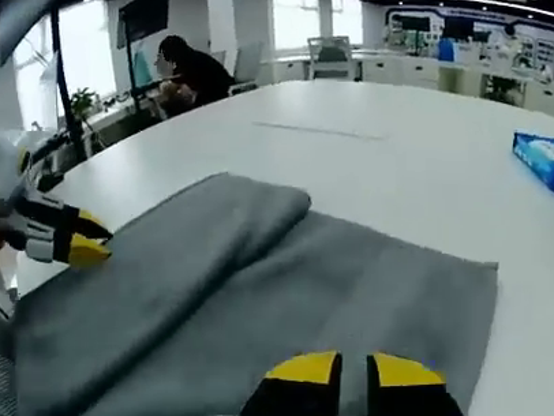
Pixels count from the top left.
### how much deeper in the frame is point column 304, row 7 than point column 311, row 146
432.4 cm

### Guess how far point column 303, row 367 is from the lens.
8.9 cm

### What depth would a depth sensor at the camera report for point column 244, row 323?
18.7 cm

